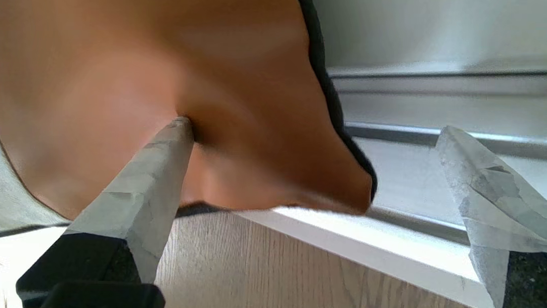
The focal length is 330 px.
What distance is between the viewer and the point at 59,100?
0.171 meters

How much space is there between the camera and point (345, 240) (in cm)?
18.4

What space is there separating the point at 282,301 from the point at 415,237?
0.178 meters

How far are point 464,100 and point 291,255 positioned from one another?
197mm

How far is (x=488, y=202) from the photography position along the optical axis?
0.270 feet

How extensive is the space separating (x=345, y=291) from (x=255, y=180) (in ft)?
0.546

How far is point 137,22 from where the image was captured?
0.128 metres

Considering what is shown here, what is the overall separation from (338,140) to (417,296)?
0.513 ft

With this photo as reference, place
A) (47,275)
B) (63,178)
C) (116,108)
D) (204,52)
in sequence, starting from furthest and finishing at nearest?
(63,178)
(116,108)
(204,52)
(47,275)

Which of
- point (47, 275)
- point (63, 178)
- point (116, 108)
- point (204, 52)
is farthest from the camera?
point (63, 178)

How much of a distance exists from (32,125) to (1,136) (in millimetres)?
26

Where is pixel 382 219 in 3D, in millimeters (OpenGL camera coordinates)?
(56, -34, -164)

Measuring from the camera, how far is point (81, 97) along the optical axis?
6.43 inches

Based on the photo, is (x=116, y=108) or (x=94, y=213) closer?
(x=94, y=213)

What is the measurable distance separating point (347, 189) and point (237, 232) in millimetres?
245

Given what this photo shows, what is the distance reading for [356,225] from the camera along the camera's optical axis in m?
0.175

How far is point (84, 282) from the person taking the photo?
6.2 centimetres

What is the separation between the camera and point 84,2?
138 mm

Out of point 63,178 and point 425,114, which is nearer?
point 425,114

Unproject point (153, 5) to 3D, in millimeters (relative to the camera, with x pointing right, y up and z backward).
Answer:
(-46, 57, -125)

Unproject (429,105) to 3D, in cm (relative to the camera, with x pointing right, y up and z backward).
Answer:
(7.3, 2.3, -14.8)

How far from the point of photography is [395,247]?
163 millimetres

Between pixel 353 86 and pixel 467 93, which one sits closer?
pixel 467 93
